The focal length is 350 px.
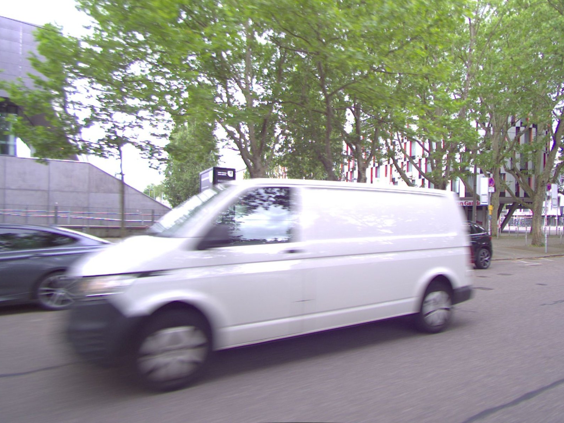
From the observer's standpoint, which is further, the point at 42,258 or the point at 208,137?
the point at 208,137

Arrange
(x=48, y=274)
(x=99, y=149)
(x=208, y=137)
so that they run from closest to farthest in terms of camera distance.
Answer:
1. (x=48, y=274)
2. (x=99, y=149)
3. (x=208, y=137)

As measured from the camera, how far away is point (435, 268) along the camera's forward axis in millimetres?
4576

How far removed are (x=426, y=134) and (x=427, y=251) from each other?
30.6ft

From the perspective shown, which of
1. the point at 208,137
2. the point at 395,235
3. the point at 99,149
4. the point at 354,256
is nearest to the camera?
the point at 354,256

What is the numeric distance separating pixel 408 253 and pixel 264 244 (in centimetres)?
200

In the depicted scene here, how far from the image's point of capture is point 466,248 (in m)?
4.88

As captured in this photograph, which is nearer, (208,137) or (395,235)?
(395,235)

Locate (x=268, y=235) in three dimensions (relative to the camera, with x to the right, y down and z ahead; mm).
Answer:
(-125, 226, 3392)

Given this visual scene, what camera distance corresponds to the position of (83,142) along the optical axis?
17.7 metres

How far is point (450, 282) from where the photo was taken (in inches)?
185

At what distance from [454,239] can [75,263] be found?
248 inches

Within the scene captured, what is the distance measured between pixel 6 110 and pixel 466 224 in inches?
780

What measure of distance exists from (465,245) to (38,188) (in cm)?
3460

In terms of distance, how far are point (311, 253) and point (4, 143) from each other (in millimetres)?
35086

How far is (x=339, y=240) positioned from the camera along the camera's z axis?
3919mm

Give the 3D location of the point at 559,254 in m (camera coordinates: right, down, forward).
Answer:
(13.40, 2.00, 15.93)

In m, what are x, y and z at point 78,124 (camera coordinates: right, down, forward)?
(-8.64, -3.57, 15.47)

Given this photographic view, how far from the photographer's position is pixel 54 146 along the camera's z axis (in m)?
17.3

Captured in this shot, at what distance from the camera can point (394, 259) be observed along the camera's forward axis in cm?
422

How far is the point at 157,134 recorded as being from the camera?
637 inches

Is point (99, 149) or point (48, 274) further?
point (99, 149)

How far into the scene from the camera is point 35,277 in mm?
6141
